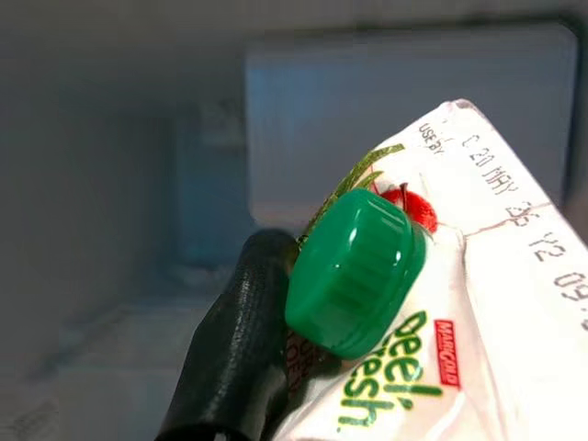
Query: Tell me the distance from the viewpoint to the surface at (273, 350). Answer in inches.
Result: 2.4 inches
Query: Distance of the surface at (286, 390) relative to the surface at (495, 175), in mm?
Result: 56 millimetres
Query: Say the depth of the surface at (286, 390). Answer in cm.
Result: 6.4 centimetres
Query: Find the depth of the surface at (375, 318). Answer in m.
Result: 0.061 metres
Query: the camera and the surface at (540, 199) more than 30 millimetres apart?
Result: yes
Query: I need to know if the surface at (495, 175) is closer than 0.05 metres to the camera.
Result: no
